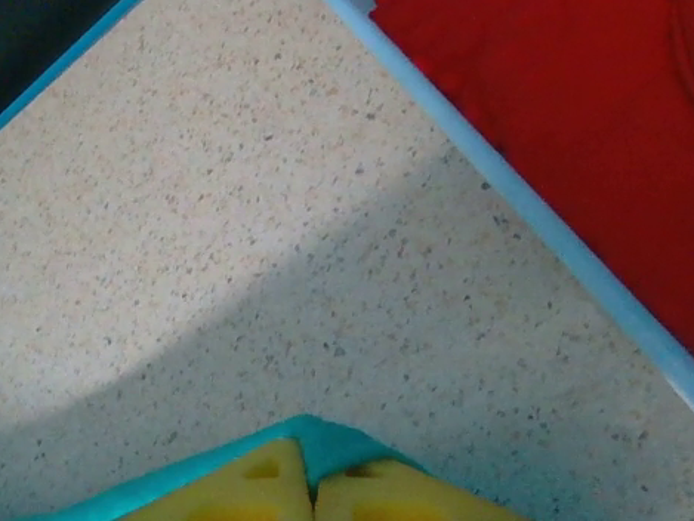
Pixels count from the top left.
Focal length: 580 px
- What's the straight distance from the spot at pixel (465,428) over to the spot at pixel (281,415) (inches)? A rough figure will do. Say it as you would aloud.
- three inches
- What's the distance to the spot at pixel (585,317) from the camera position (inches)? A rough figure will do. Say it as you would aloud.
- eight inches
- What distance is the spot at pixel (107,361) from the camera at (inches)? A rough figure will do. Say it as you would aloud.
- twelve inches
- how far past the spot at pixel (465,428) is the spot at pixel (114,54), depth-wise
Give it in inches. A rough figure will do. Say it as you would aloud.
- seven inches
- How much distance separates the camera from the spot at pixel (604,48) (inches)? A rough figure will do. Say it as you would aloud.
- eight inches
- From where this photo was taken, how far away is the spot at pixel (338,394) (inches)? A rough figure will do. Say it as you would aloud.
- nine inches
